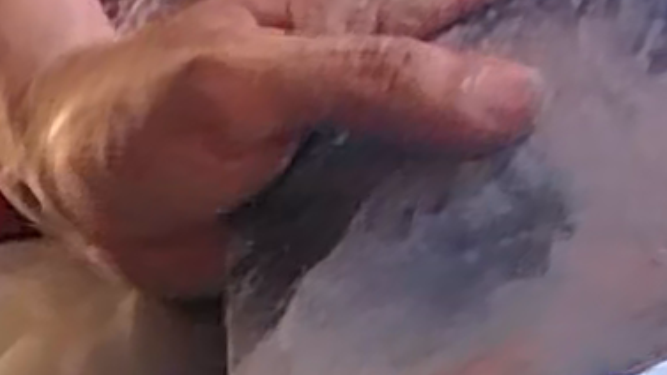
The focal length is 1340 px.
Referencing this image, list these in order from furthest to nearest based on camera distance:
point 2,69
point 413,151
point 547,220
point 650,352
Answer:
point 2,69
point 413,151
point 547,220
point 650,352

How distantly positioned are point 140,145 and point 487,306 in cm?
8.4

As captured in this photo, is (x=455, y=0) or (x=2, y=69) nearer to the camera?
(x=455, y=0)

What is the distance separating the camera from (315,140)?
30.6 cm

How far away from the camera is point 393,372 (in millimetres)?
263

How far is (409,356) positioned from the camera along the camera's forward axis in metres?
0.26

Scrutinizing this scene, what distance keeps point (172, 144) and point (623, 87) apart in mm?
95

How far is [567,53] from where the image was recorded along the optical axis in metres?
0.28

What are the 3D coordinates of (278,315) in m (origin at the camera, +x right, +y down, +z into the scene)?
(-0.012, 0.028, 0.288)

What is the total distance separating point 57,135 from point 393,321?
97 millimetres

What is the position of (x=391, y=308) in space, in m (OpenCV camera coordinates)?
(0.012, 0.025, 0.271)

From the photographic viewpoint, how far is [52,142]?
0.32m

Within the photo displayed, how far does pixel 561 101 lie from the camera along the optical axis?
0.902 feet

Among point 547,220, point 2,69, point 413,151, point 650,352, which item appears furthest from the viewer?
point 2,69

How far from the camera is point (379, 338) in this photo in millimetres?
268

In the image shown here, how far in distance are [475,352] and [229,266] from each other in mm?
71

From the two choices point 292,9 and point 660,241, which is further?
point 292,9

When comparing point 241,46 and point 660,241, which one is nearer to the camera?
point 660,241

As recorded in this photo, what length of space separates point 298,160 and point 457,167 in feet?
0.14

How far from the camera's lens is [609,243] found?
0.833 ft

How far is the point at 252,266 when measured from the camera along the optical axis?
0.30m

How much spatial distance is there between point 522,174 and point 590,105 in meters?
0.02

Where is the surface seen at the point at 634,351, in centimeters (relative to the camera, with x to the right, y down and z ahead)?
(5.5, 3.0, 24.2)
